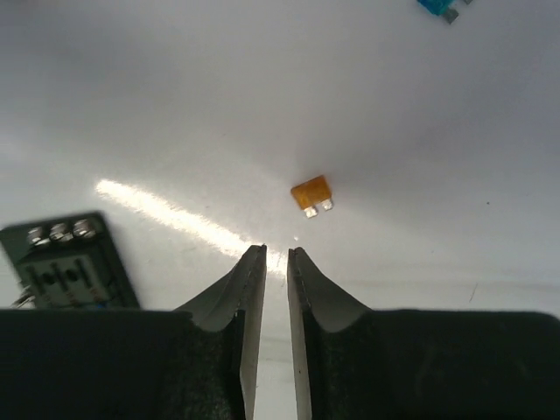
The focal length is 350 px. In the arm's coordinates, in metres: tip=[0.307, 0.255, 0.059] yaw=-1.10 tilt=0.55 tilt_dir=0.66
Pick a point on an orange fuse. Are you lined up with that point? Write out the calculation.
Orange fuse: at (313, 192)
Going straight down, the gripper lands at: (280, 223)
Gap right in the picture: about 0.017 m
Gap up in the picture: about 0.018 m
Picture right, in the arm's axes = (cos(yaw), sin(yaw)) = (cos(-1.10), sin(-1.10)) = (0.454, -0.891)
Picture up, in the arm's axes = (-sin(yaw), cos(yaw)) = (0.891, 0.454)
Move = gap right * picture right + gap up * picture up = 0.017 * (0.454, -0.891) + 0.018 * (0.891, 0.454) = (0.024, -0.007) m
New position = tip + move = (0.307, 0.255) + (0.024, -0.007) = (0.331, 0.248) m
Distance to move = sqrt(0.024^2 + (-0.007)^2) = 0.025 m
Lined up (within 0.02 m)? 0.025 >= 0.02, so no
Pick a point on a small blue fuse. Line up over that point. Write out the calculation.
Small blue fuse: at (448, 15)
Going straight down, the gripper lands at: (280, 223)
Gap right in the picture: about 0.072 m
Gap up in the picture: about 0.097 m
Picture right, in the arm's axes = (cos(yaw), sin(yaw)) = (cos(-1.10), sin(-1.10)) = (0.454, -0.891)
Picture up, in the arm's axes = (-sin(yaw), cos(yaw)) = (0.891, 0.454)
Move = gap right * picture right + gap up * picture up = 0.072 * (0.454, -0.891) + 0.097 * (0.891, 0.454) = (0.119, -0.020) m
New position = tip + move = (0.307, 0.255) + (0.119, -0.020) = (0.426, 0.235) m
Distance to move = sqrt(0.119^2 + (-0.020)^2) = 0.121 m
Lined up to begin with (within 0.02 m)? 0.121 >= 0.02, so no
